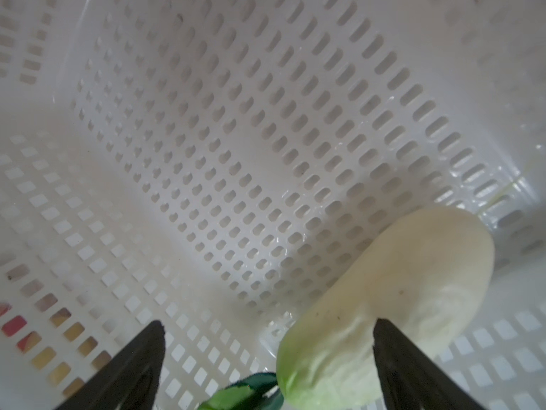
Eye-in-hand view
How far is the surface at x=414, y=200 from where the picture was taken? Estimated at 5.2 inches.
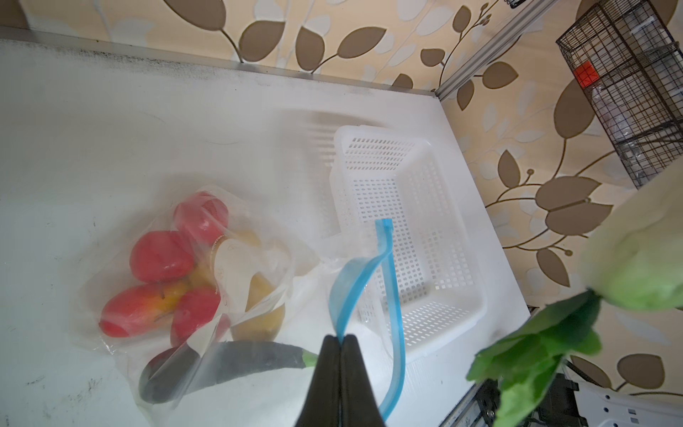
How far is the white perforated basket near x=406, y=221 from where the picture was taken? Estimated at 21.5 inches.
